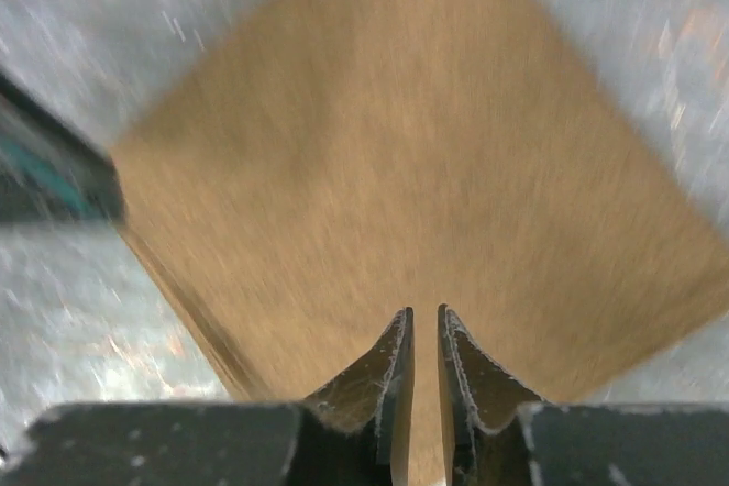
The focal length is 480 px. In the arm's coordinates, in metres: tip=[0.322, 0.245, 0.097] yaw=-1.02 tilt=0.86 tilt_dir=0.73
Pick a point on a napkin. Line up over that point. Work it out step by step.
Napkin: pixel (408, 197)
Where the gripper would land: (463, 292)
Error right in the image: about -0.027 m
Error up in the image: about 0.046 m
Image right, in the arm's axes = (cos(yaw), sin(yaw)) = (cos(-1.02), sin(-1.02)) = (0.523, -0.852)
Image up, in the arm's axes = (-sin(yaw), cos(yaw)) = (0.852, 0.523)
Move = error right * image right + error up * image up = -0.027 * (0.523, -0.852) + 0.046 * (0.852, 0.523) = (0.025, 0.047) m
New position = tip + move = (0.322, 0.245) + (0.025, 0.047) = (0.347, 0.292) m
Distance to move = sqrt(0.025^2 + 0.047^2) = 0.053 m
Lined up to begin with (within 0.02 m)? 0.053 >= 0.02, so no
